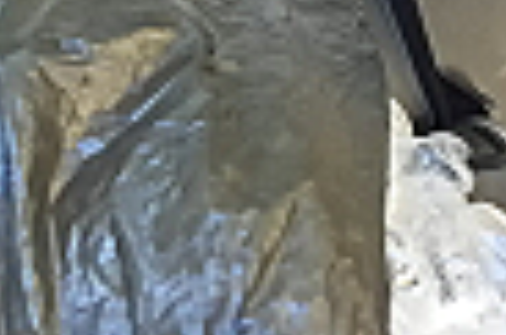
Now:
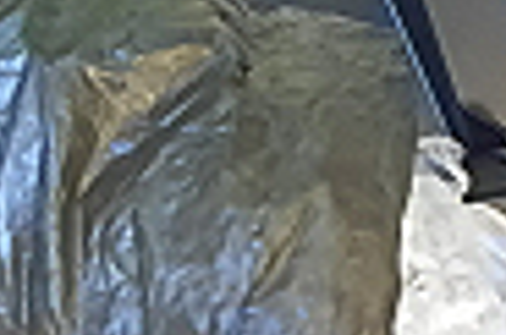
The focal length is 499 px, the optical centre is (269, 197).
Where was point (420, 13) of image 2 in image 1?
out of view
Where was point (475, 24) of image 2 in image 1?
out of view
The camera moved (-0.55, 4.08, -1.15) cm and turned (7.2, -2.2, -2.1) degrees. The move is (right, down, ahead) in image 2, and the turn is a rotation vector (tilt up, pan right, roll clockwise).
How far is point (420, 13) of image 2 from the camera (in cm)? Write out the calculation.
Same point in image 1: out of view, so can't triangulate
Depth by eye ≈ 52.3 cm
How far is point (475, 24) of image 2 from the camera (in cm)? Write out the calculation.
Same point in image 1: out of view, so can't triangulate
Depth by eye ≈ 52.3 cm
